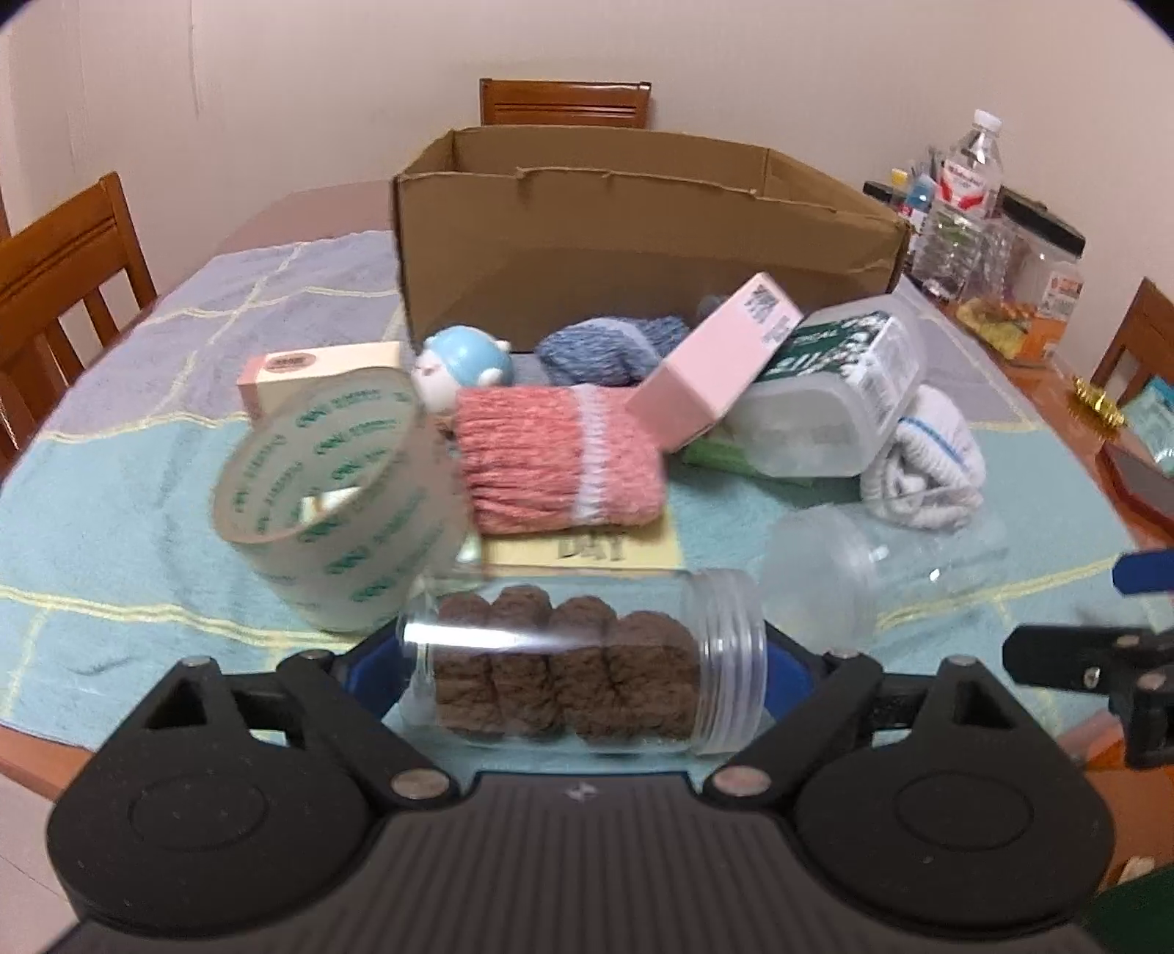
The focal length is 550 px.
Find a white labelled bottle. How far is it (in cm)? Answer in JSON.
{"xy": [830, 390], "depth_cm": 17.3}
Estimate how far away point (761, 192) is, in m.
0.434
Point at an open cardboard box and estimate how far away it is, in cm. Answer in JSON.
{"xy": [632, 243], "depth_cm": 25.9}
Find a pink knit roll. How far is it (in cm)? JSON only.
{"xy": [558, 459], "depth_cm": 19.8}
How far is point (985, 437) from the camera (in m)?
0.285
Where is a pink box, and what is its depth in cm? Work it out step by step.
Pixel: (720, 360)
Endpoints: (689, 335), (742, 392)
Size in the image = sqrt((742 - 689)**2 + (392 - 335)**2) = 78 px
Physical size ~ 2.9 cm
Depth = focal length * physical size / size in the image = 550 * 2.9 / 78 = 20.4 cm
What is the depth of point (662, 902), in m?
0.041
